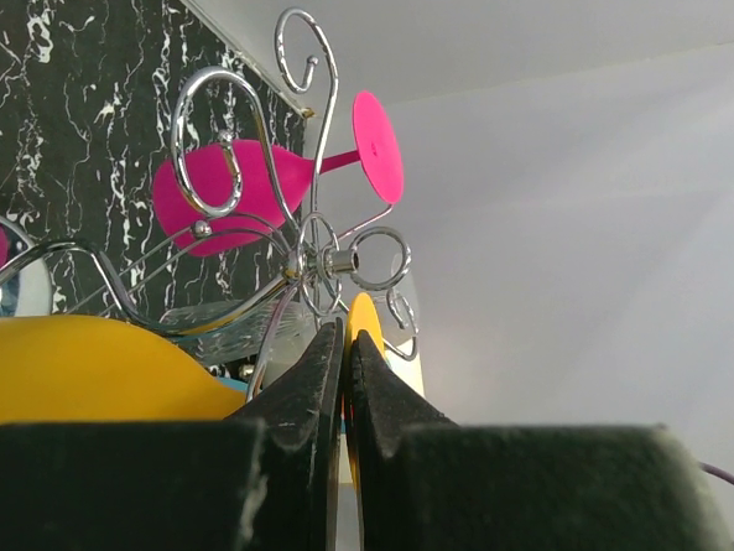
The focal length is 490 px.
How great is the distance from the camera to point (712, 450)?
669mm

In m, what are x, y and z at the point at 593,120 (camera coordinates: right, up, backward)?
(0.383, 0.262, -0.825)

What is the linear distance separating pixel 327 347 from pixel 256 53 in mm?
815

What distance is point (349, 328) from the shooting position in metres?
0.135

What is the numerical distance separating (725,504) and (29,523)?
85.1 centimetres

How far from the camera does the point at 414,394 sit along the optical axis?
93 mm

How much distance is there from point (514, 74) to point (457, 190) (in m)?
0.229

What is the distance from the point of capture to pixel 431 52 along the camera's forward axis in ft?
2.707

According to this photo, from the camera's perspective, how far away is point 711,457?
66.9 cm

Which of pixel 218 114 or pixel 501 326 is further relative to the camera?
pixel 501 326

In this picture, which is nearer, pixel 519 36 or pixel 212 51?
pixel 212 51

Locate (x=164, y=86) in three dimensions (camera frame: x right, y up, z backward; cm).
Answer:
(-25.8, 24.1, -60.5)

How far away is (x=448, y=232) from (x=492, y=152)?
164mm

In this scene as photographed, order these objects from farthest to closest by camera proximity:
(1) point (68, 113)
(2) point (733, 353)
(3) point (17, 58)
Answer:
(2) point (733, 353), (1) point (68, 113), (3) point (17, 58)

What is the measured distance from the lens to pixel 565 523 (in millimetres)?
30

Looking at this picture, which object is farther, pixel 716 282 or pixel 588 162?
pixel 588 162

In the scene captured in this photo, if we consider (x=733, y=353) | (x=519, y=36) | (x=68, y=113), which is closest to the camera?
(x=68, y=113)

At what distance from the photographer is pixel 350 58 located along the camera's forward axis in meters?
0.842

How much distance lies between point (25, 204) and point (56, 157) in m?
0.060

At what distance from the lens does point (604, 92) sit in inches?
32.62

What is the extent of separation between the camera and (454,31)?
77.4 cm

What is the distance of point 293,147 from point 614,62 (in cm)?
58.4

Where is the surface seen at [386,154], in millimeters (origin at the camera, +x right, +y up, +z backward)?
(14, 83, -333)
